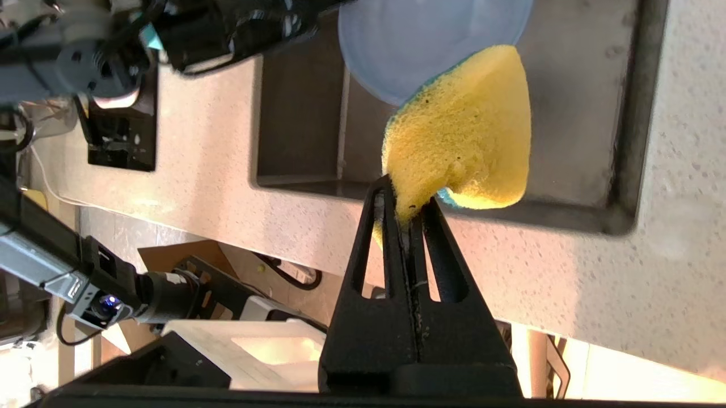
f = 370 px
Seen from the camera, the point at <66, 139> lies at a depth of 97.5 cm.
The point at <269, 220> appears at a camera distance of 55.6 cm.
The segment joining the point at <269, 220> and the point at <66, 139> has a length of 80.7 cm.
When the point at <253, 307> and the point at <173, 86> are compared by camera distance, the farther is the point at <173, 86>.
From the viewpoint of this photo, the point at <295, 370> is 35.6 cm away.
